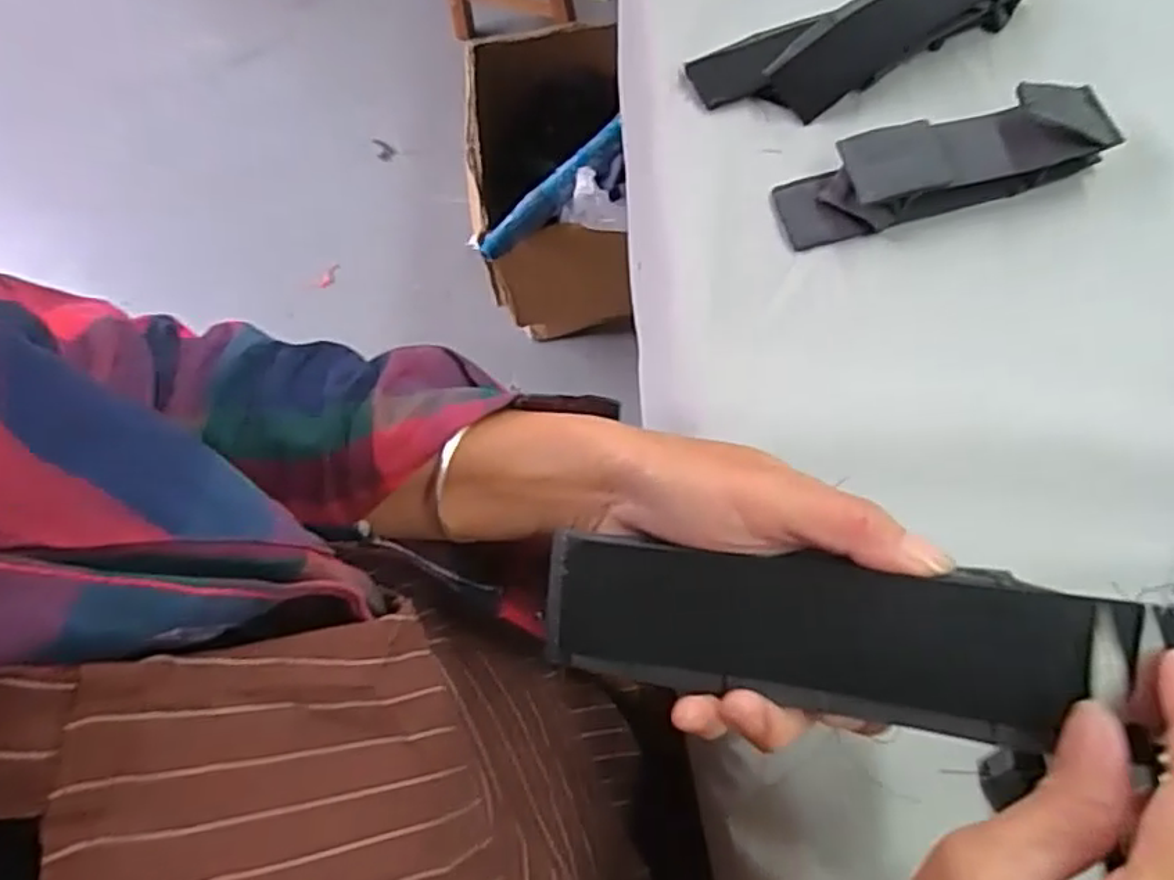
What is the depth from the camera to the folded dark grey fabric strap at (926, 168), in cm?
43.9
